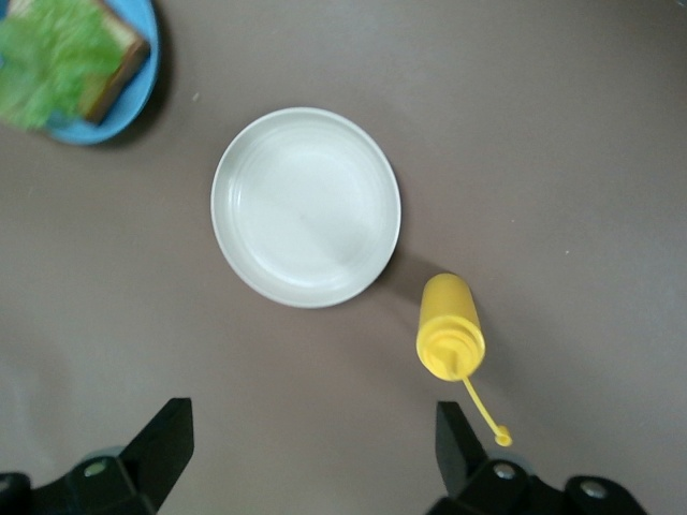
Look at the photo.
**Question:** Report the depth value at the surface at (187, 17). Answer in mm. No need to be exact.
**Answer:** About 421 mm.

**Question:** Give the depth of the yellow bottle near (450, 322) relative to the camera. Answer in mm. No need to be exact.
**Answer:** About 293 mm.

**Question:** Distance to the surface at (318, 490) exceeds distance to the surface at (509, 79) by how much? Answer in mm. No need to be exact.
**Answer:** About 145 mm.

